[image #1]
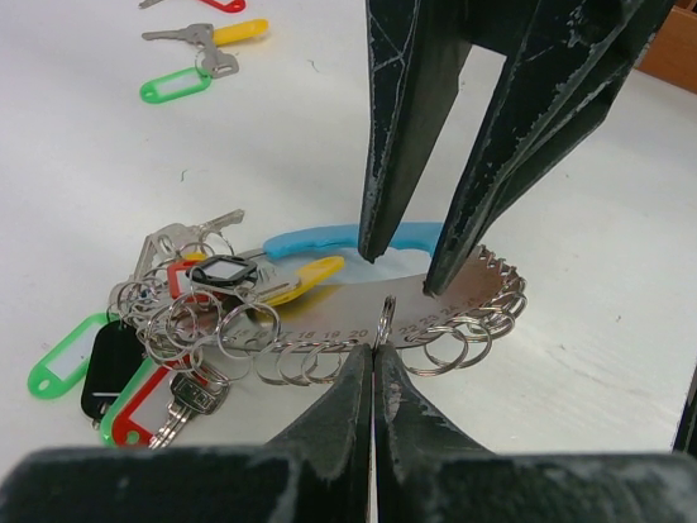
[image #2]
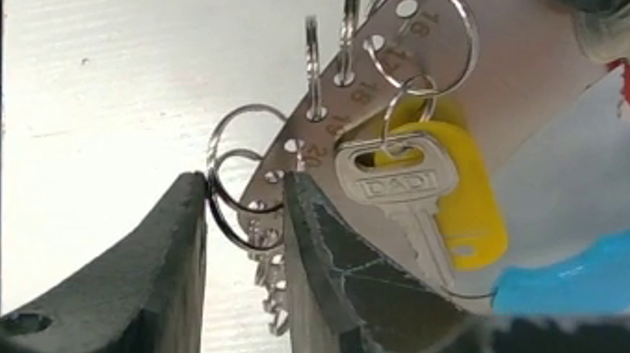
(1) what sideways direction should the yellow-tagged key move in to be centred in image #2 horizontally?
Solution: left
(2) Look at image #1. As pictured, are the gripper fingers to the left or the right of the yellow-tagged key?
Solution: right
